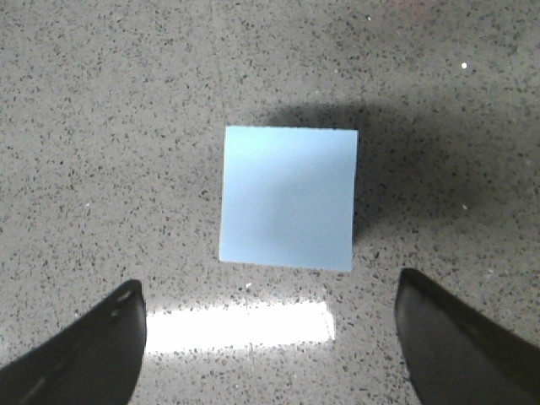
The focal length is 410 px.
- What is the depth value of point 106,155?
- ~10.3 in.
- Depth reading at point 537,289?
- ~8.7 in.
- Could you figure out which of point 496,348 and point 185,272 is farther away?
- Point 185,272.
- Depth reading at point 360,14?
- ~9.4 in.
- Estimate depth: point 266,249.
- ~7.3 in.
